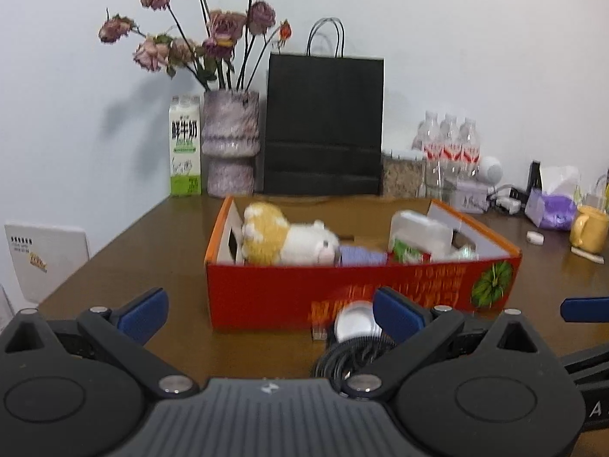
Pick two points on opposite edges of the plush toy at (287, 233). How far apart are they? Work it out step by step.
Actual span ≈ 11.9 cm
Edges: (242, 233), (334, 235)
Span in pixels = √((334 − 242)² + (235 − 233)²) = 92 px
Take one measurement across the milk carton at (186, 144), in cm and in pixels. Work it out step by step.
Actual span ≈ 7.2 cm
Edges: (169, 145), (200, 144)
Span in pixels = √((200 − 169)² + (145 − 144)²) = 31 px
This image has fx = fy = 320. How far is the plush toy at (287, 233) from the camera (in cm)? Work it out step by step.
Depth = focal length × actual span ÷ span in pixels = 320 × 11.9 ÷ 92 = 41.4 cm
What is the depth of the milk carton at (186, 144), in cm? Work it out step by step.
Depth = focal length × actual span ÷ span in pixels = 320 × 7.2 ÷ 31 = 74.3 cm
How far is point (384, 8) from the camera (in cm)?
67.6
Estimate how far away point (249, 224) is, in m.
0.40
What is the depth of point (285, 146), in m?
0.69
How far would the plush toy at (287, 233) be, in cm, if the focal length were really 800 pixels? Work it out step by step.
Depth = focal length × actual span ÷ span in pixels = 800 × 11.9 ÷ 92 = 103.5 cm
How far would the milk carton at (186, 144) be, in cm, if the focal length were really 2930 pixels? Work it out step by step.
Depth = focal length × actual span ÷ span in pixels = 2930 × 7.2 ÷ 31 = 680.5 cm
